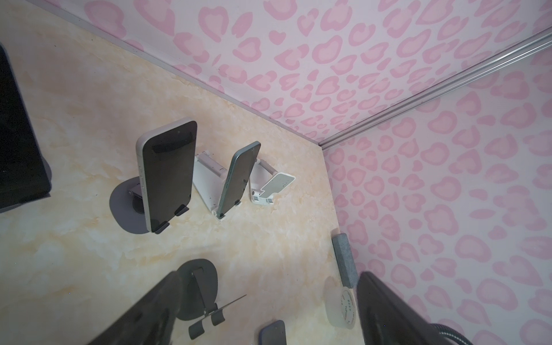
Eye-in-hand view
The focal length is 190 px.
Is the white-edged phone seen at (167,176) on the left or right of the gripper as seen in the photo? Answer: left
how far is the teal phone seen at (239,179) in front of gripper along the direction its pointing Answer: 24.0 centimeters
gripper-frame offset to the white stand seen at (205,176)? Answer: 13.1 centimeters left, then 9.8 centimeters down, then 28.9 centimeters forward
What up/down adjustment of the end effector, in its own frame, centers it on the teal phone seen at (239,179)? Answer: 7.9 centimeters down
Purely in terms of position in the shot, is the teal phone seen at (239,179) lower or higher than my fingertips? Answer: higher
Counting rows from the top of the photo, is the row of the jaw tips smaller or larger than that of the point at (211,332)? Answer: smaller
